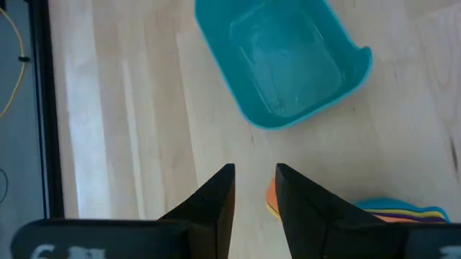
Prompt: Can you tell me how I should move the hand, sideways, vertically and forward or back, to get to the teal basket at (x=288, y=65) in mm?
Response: 47 millimeters right, 38 millimeters up, 152 millimeters forward

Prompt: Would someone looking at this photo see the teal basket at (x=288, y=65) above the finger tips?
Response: yes

